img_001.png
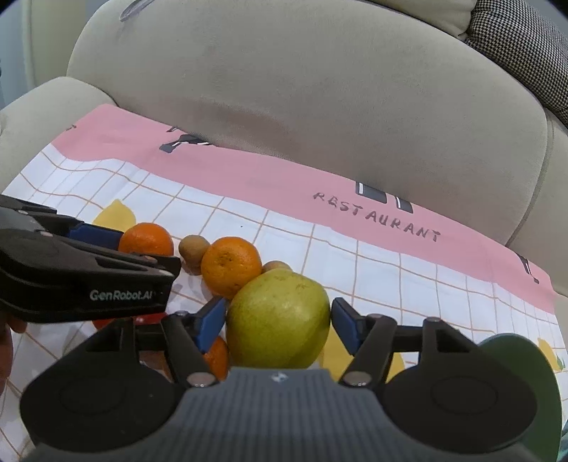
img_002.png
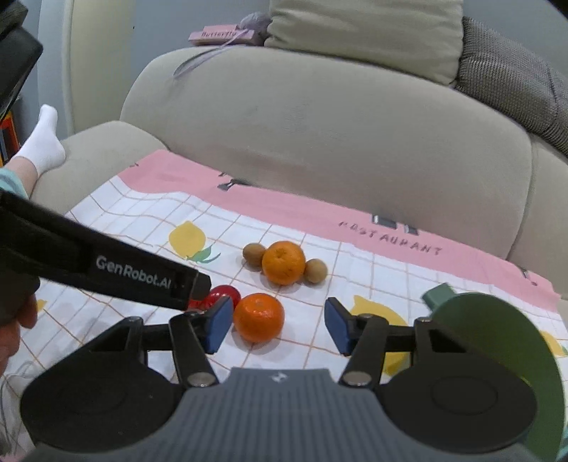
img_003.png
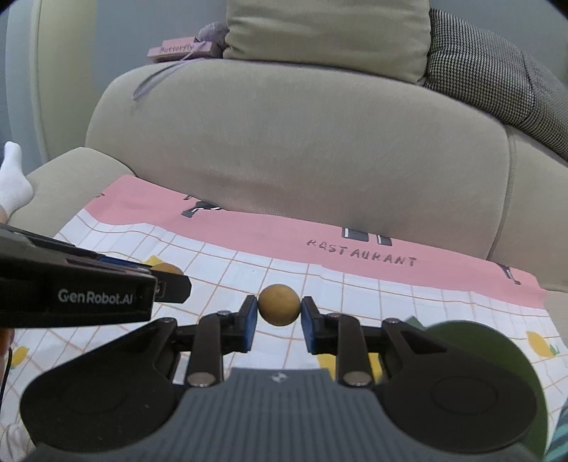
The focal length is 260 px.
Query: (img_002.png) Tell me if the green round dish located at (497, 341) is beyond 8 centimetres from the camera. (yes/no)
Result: yes
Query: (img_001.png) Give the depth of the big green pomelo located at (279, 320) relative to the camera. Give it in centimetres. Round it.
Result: 12 centimetres
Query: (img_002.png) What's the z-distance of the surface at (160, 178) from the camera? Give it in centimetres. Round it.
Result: 46 centimetres
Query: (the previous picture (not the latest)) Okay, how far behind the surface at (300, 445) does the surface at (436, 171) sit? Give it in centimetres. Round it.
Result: 36 centimetres
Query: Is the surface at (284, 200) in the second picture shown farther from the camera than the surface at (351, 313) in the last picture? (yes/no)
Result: yes
